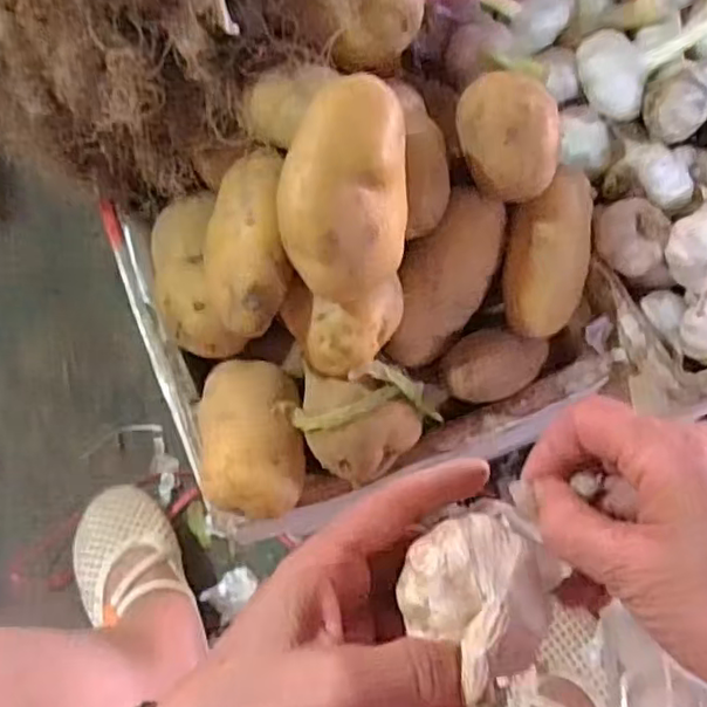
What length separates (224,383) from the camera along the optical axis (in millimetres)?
503

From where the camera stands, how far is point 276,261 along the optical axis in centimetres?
43.7

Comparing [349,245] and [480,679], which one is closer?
[480,679]

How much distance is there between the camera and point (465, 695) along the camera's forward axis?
250mm

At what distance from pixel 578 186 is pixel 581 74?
0.380 feet

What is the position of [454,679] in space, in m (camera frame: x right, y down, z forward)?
(0.034, 0.111, 0.249)

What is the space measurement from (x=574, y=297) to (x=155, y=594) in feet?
1.44

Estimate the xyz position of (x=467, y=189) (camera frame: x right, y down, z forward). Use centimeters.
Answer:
(7.6, -11.0, 48.9)

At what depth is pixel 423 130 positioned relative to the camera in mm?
470

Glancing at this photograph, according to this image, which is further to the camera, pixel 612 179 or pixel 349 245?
pixel 612 179

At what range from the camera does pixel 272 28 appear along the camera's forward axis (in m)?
0.46

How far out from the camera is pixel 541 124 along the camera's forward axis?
0.45 metres

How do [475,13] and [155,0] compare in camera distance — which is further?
[475,13]

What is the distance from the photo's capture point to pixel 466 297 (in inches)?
19.88

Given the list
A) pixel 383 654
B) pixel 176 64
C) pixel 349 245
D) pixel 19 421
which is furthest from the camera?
pixel 19 421

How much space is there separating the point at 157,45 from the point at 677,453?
374 millimetres

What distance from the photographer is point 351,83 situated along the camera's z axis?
0.41m

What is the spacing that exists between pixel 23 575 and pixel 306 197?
530 millimetres

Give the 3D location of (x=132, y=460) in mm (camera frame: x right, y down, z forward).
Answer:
(-232, 113, 770)

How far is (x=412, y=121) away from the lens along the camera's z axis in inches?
18.40

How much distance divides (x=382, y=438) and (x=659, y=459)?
0.786 ft

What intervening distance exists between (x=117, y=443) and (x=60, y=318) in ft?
0.54

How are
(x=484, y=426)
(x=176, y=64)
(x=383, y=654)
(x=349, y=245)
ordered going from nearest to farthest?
(x=383, y=654)
(x=349, y=245)
(x=176, y=64)
(x=484, y=426)
